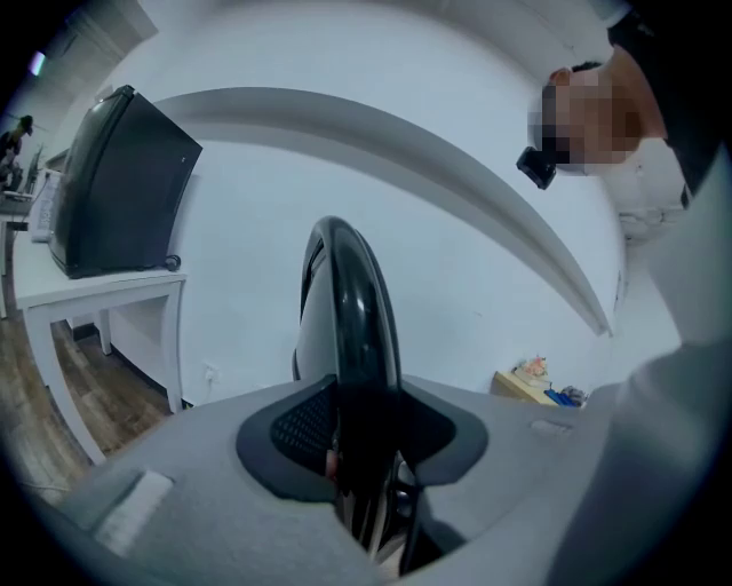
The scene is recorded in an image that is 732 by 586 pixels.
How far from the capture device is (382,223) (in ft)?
2.01

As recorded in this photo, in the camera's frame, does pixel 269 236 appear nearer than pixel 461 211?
Yes

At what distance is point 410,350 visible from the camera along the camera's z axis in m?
0.65

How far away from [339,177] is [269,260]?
0.41 m

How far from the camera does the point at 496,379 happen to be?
713mm

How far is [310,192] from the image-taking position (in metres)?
0.58

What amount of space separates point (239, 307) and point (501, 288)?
1126mm

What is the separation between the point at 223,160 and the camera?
52.3 centimetres

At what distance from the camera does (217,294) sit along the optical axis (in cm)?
56.1

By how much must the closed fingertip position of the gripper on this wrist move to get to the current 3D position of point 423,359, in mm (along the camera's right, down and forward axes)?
(240, 230, 550)

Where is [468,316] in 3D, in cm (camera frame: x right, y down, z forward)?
(45.1, 10.9, 67.1)

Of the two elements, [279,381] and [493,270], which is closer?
[279,381]

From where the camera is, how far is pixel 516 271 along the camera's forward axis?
691 millimetres

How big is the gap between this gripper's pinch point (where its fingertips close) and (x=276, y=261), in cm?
59.3

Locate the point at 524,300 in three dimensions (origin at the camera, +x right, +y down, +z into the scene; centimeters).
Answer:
(83.9, 4.9, 70.8)

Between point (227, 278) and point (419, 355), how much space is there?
2.676ft

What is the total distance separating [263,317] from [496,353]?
1059 mm

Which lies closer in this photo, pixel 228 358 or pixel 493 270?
pixel 228 358

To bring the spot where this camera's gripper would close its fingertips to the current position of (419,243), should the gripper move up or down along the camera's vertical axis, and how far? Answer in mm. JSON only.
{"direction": "up", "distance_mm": 237}

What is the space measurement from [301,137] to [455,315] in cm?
98.4

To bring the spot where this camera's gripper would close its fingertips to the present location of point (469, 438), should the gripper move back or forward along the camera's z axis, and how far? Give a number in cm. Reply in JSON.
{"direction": "back", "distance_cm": 6.9}

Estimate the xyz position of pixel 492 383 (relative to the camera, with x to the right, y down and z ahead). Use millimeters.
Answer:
(675, 487, 716)

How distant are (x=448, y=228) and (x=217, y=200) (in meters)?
0.96

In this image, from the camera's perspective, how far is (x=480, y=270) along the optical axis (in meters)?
0.67

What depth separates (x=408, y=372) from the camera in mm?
656
